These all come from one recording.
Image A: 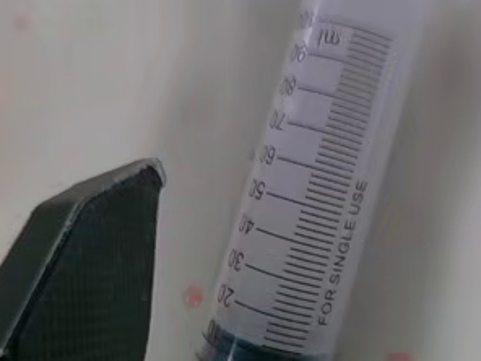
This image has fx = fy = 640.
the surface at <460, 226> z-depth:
168 mm
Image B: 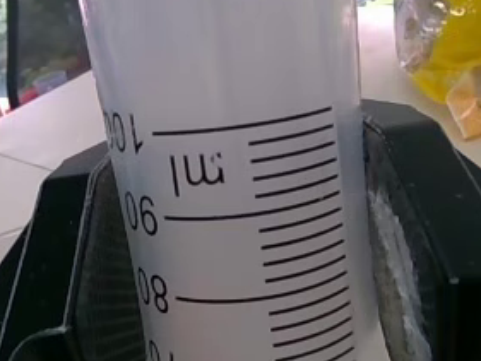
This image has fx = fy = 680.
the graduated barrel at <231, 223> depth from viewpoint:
76 mm
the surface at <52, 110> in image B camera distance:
666 mm
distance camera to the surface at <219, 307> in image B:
79 mm
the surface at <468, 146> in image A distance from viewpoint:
169 mm
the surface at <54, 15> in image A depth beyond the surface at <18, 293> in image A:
140 mm
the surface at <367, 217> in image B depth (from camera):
82 mm
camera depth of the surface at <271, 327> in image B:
80 mm
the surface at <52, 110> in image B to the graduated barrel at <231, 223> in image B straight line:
624 mm
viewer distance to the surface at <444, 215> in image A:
170 mm
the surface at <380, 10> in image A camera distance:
159 mm
